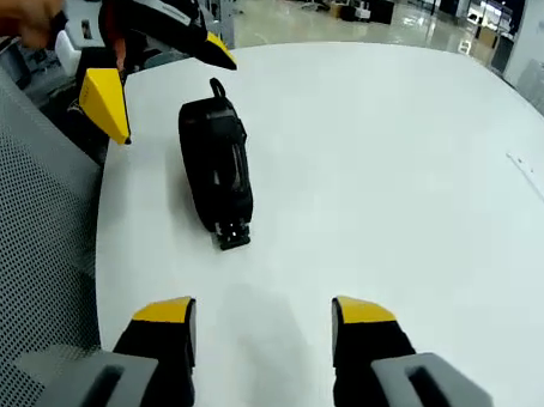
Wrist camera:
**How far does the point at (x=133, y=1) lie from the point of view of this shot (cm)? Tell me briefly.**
I'd estimate 14 cm.

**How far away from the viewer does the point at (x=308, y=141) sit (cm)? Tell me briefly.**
That's 27 cm.

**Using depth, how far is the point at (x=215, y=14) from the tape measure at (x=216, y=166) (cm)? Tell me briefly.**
I'd say 97 cm.

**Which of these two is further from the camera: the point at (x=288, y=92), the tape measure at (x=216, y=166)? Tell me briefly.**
Probably the point at (x=288, y=92).

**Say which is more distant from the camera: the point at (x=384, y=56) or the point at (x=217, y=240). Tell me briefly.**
I'd go with the point at (x=384, y=56).

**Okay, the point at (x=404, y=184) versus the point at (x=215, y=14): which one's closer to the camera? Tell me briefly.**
The point at (x=404, y=184) is the nearer one.

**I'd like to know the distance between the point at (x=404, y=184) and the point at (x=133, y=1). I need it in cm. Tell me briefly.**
~32 cm

